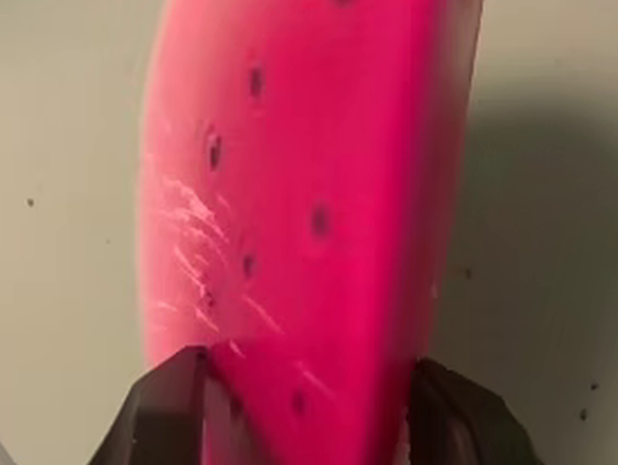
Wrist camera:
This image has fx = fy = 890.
From the lens, pixel <355, 439> is about 9.6 centimetres away.
In the comparison between pixel <50, 134> and pixel <434, 73>, the closer to the camera is pixel <434, 73>.
Out of pixel <120, 62> and pixel <596, 213>, closest to the camera is pixel <596, 213>.
The distance between the camera and pixel <156, 430> comes out to 9.7 centimetres.
